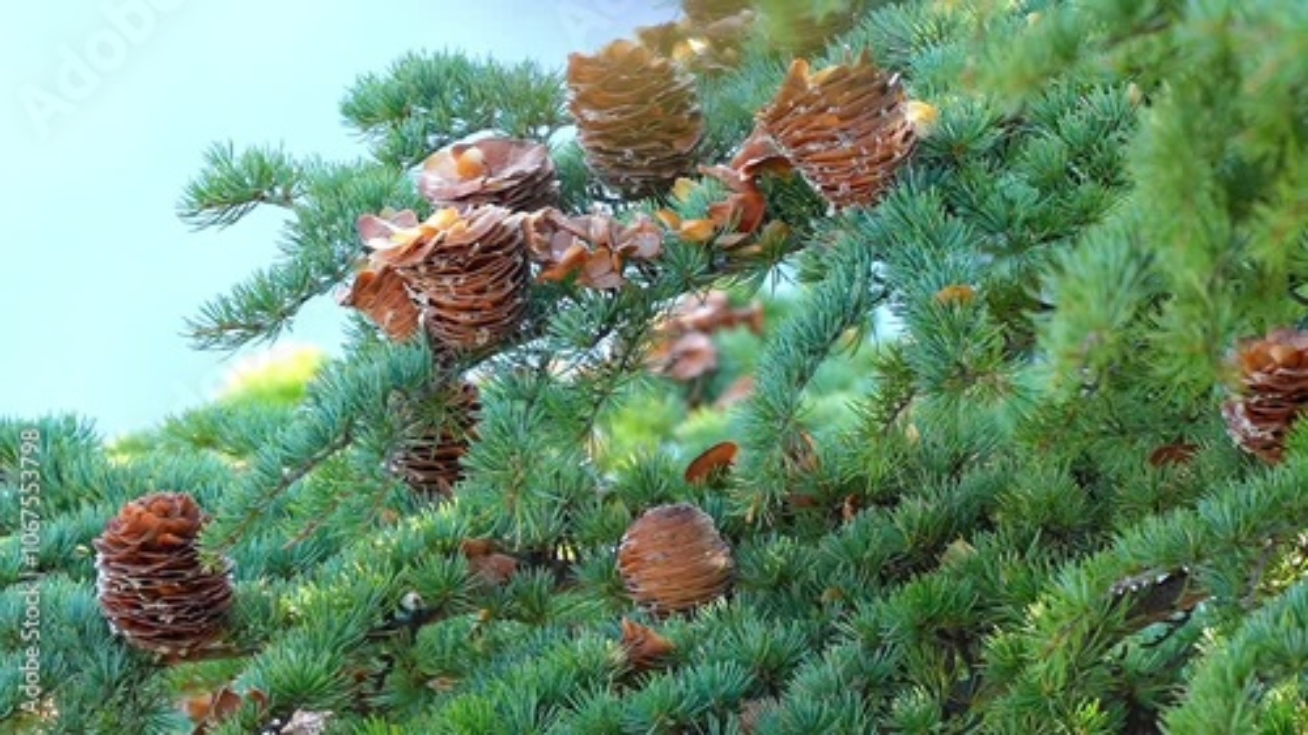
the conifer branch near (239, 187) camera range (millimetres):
1171
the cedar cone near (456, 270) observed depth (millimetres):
1032
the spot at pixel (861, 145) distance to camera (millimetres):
1047
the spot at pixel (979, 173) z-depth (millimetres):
1060
